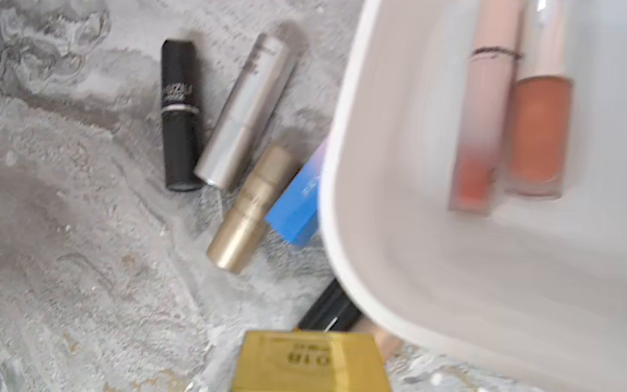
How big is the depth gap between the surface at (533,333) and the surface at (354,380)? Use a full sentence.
How much farther the surface at (533,333) is than the surface at (354,380) from the camera: 5.4 inches.
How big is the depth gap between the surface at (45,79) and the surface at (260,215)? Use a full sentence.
How much farther the surface at (45,79) is than the surface at (260,215) from the camera: 3.6 inches.
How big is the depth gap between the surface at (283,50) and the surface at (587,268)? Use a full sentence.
How much farther the surface at (283,50) is than the surface at (587,268) from the camera: 2.1 inches.
